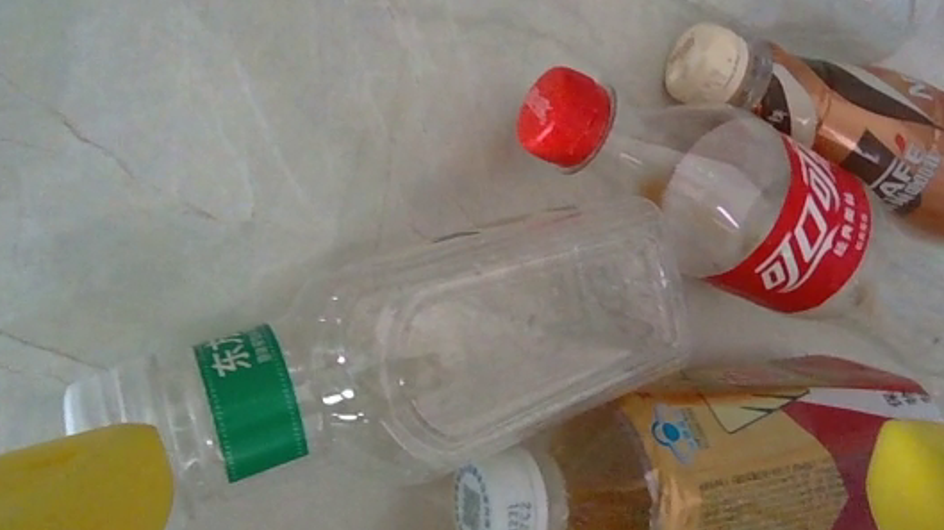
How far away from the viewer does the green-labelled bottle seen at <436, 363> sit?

Around 6.9 in.

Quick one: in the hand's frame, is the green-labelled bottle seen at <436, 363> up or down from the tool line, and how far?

It's 1.7 in down in the gripper's frame.

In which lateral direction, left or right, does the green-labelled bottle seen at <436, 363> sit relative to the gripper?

Left, that's it.

